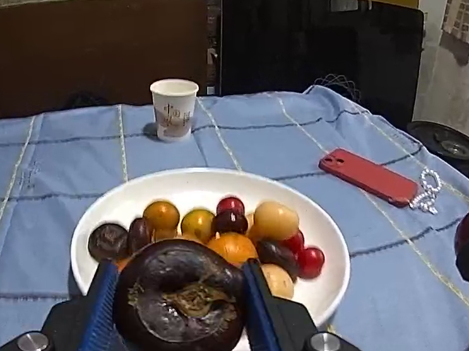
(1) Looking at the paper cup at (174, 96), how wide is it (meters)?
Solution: 0.061 m
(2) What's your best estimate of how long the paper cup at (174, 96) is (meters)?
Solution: 0.098 m
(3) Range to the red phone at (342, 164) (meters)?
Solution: 0.532 m
